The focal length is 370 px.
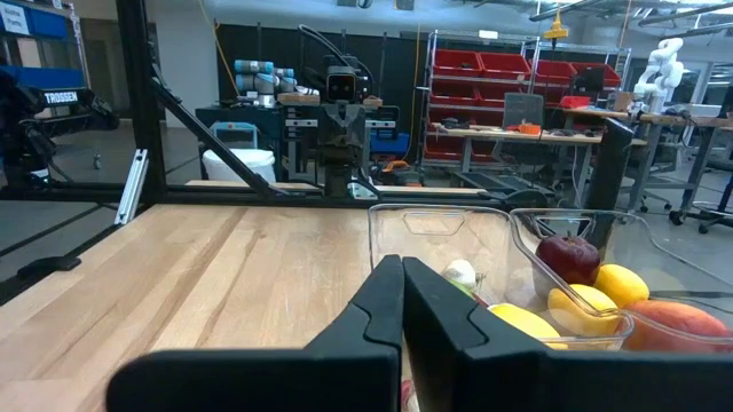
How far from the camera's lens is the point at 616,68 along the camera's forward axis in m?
4.181

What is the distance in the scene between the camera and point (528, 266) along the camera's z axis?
43.7 centimetres

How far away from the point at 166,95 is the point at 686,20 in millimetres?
5464

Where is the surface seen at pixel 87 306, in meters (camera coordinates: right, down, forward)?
(-0.308, 0.107, 0.402)

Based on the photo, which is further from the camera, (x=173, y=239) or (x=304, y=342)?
(x=173, y=239)

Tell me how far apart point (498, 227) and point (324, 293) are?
40.3 cm

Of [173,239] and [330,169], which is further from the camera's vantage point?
[330,169]

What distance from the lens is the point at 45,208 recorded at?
2.172 meters

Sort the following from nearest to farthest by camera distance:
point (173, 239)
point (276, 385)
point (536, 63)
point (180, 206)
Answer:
point (276, 385)
point (173, 239)
point (180, 206)
point (536, 63)

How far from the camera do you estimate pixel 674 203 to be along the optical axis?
146.68 inches

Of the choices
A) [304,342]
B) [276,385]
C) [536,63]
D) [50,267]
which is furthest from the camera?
[536,63]

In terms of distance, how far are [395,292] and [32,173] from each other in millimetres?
908

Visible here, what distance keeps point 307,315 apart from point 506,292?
258 mm

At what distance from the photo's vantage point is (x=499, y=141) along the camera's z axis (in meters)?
3.536

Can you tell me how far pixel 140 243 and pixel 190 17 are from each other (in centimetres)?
457.9

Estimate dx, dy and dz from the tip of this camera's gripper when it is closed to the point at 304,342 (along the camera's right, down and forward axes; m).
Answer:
(-0.075, 0.115, 0.259)

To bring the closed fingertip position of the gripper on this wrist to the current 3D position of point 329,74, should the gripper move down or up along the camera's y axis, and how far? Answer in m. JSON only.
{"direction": "up", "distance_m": 0.223}

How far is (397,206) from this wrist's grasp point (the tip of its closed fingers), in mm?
627

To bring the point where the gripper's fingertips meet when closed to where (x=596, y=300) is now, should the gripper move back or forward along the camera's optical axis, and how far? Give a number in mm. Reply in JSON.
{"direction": "forward", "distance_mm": 269}

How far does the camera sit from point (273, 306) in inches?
16.71

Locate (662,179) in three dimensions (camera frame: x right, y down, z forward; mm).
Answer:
(2806, -282, 3506)

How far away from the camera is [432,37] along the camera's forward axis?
392.0 centimetres

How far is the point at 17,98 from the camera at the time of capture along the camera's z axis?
667 millimetres

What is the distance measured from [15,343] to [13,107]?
54.8 centimetres

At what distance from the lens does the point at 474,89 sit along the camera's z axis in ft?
12.851

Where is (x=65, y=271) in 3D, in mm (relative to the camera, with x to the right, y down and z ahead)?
(-384, 80, 466)
